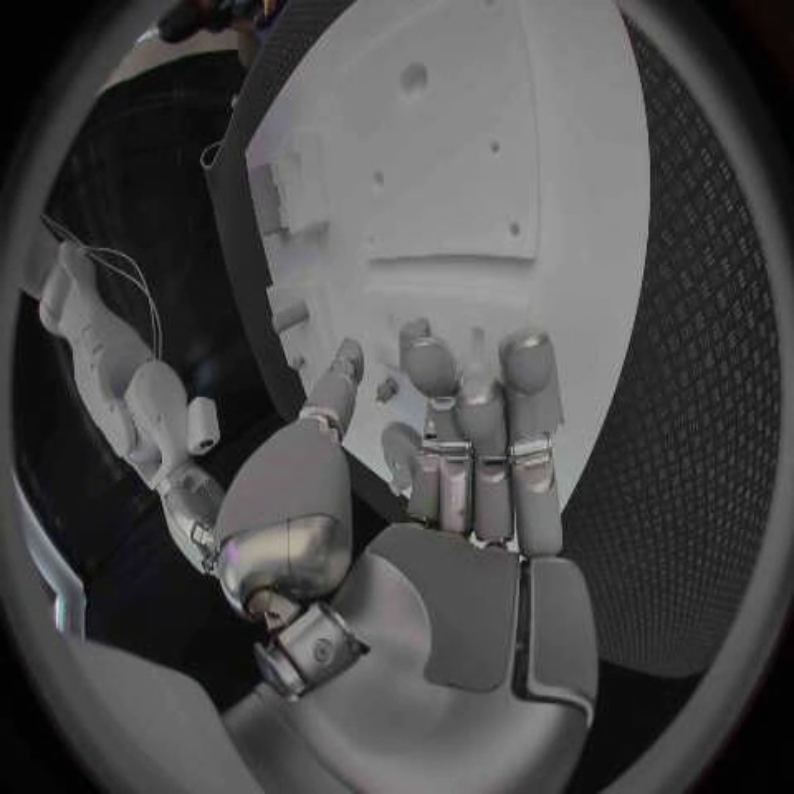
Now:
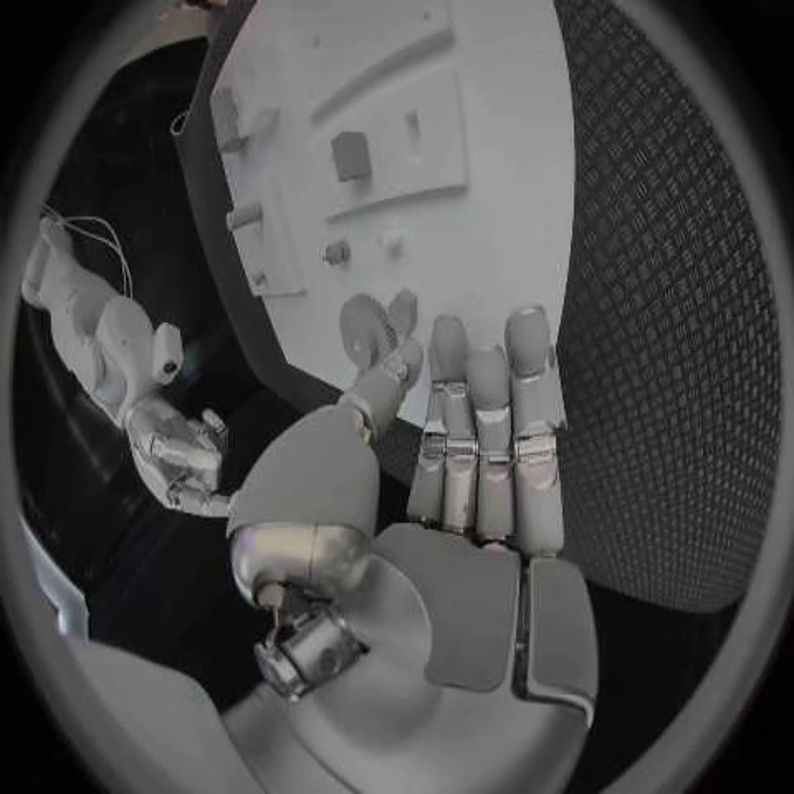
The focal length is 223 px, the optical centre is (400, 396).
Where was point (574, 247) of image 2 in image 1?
[585, 458]
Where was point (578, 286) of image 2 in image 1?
[581, 481]
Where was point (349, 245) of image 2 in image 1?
[397, 383]
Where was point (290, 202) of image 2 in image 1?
[337, 316]
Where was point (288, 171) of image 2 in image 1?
[337, 287]
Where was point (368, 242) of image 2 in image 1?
[416, 393]
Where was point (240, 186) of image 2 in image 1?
[279, 262]
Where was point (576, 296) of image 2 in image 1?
[578, 486]
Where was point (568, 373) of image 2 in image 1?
[563, 524]
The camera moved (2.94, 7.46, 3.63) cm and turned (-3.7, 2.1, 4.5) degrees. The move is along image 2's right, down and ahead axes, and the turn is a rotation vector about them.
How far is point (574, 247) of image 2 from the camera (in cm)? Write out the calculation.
Same point in image 1: (585, 458)
Lens distortion: too large to triangulate
Depth by eye ≈ 8.0 cm
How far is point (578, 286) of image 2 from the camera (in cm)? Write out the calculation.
Same point in image 1: (581, 481)
Lens distortion: too large to triangulate
Depth by eye ≈ 8.8 cm
